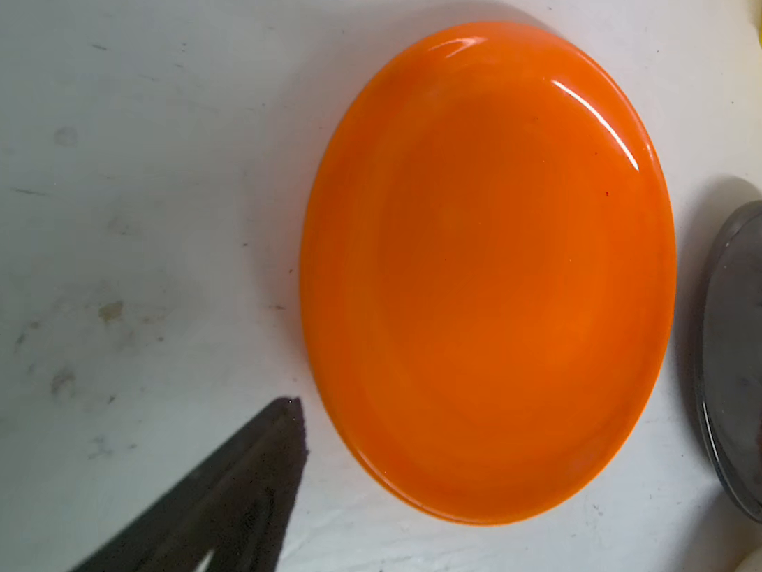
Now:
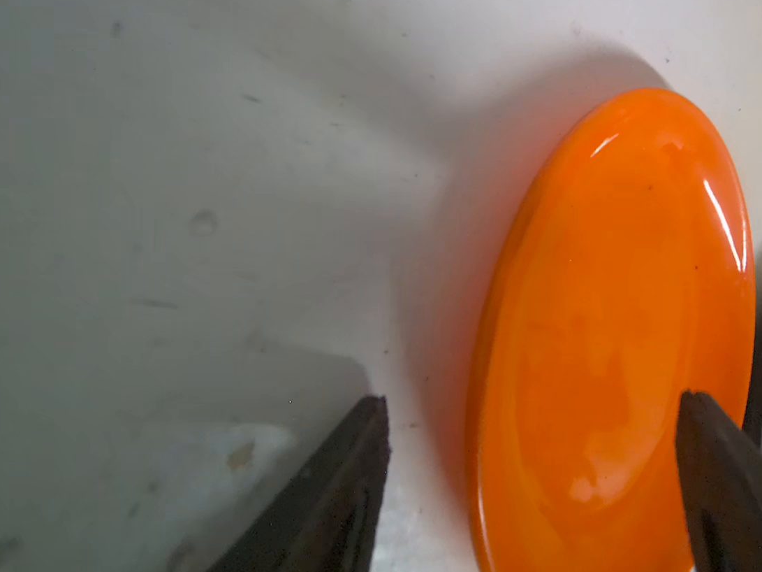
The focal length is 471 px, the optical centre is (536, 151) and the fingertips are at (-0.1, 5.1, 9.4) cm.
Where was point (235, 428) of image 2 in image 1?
[104, 289]
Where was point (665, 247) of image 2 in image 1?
[536, 158]
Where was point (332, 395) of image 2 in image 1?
[194, 275]
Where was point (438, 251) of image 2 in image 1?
[292, 166]
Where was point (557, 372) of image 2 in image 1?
[426, 272]
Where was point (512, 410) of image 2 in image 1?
[371, 298]
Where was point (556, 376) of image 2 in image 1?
[425, 275]
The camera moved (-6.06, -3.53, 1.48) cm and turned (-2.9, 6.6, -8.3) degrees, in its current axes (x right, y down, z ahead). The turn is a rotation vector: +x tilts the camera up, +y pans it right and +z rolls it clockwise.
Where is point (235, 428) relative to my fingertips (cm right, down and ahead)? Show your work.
In image 1: (104, 289)
Lens distortion: small
Without the rotation = (104, 289) rotated by (2.9, -6.6, 8.3) degrees = (-19, 204)
Disparity in x = -19 - 235 = -254 px
Pixels from centre = -19 - 536 = -555 px
Depth = (focal length * move right - pixels from centre * move ahead) / disparity = (471 * (-6.06) - (-555) * 1.48) / (-254) = (-2854.26 - (-821.4)) / (-254) = -2032.86 / (-254) = 8.0 cm
Right of the camera: about -5.1 cm
Down from the camera: about 4.4 cm
Offset = (right, down, depth) - fingertips = (-5.1, 4.4, 8.0) - (-0.1, 5.1, 9.4) = (-5.0, -0.7, -1.4) cm
Would the fingertips close on that exact spot? no
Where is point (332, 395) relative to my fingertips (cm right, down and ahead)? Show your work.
In image 1: (194, 275)
Lens distortion: small
Without the rotation = (194, 275) rotated by (2.9, -6.6, 8.3) degrees = (93, 202)
Disparity in x = 93 - 332 = -239 px
Pixels from centre = 93 - 536 = -443 px
Depth = (focal length * move right - pixels from centre * move ahead) / disparity = (471 * (-6.06) - (-443) * 1.48) / (-239) = (-2854.26 - (-655.64)) / (-239) = -2198.62 / (-239) = 9.2 cm
Right of the camera: about -4.0 cm
Down from the camera: about 4.4 cm
Offset = (right, down, depth) - fingertips = (-4.0, 4.4, 9.2) - (-0.1, 5.1, 9.4) = (-3.9, -0.7, -0.2) cm
Would the fingertips close on that exact spot? maybe
